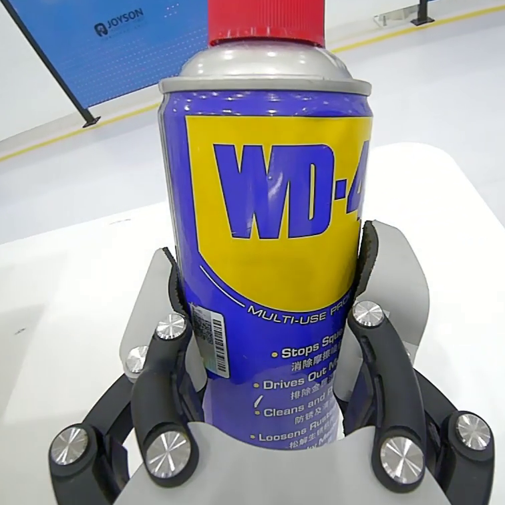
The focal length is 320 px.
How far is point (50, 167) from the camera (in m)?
2.37
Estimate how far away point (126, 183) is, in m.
1.91
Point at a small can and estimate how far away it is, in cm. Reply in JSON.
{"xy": [266, 127], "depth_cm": 7.0}
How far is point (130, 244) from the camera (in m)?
0.34
